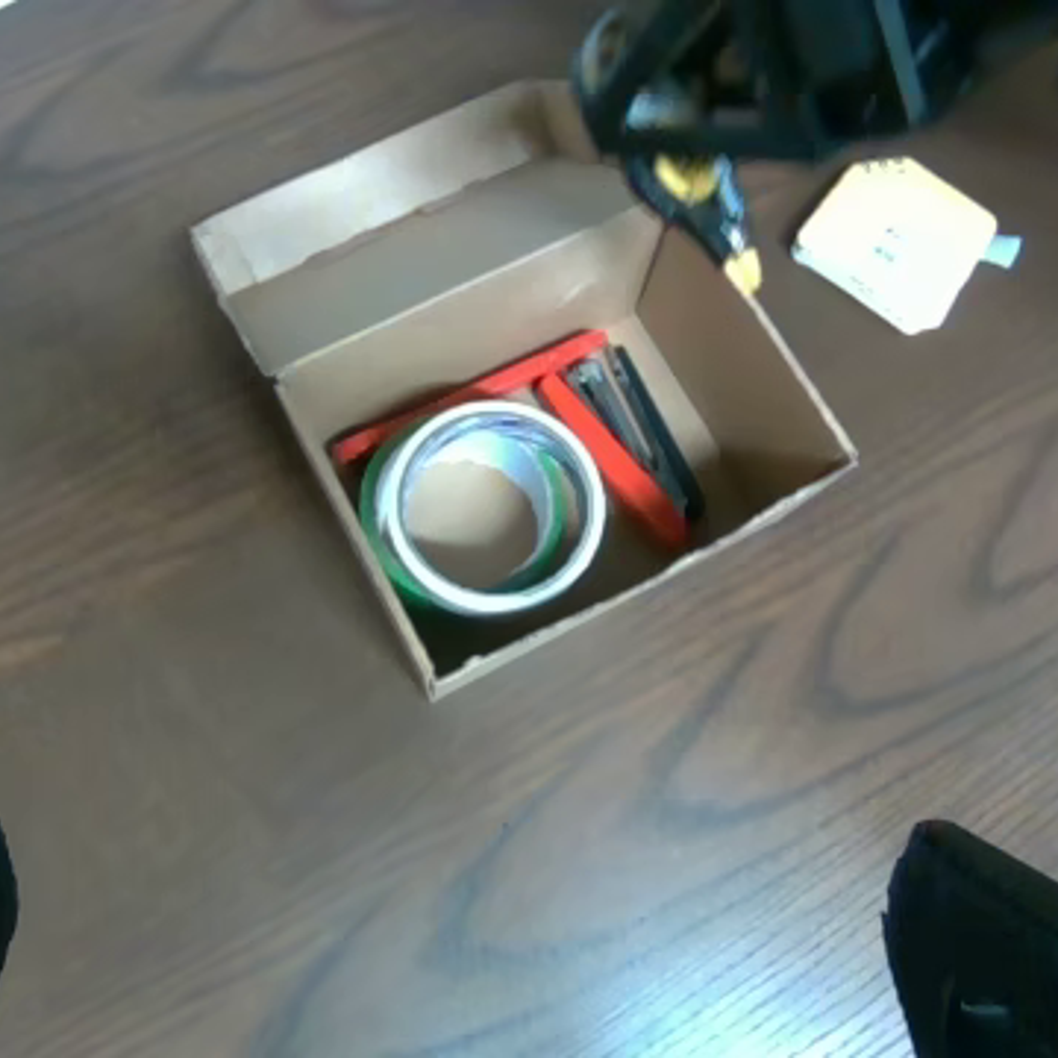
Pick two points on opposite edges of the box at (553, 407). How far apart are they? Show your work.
Actual span ≈ 26.5 cm
Edges: (407, 131), (649, 588)
Span in pixels = √((649 − 407)² + (588 − 131)²) = 517 px
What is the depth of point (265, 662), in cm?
45.5
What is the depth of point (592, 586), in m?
0.460
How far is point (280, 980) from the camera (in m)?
0.419
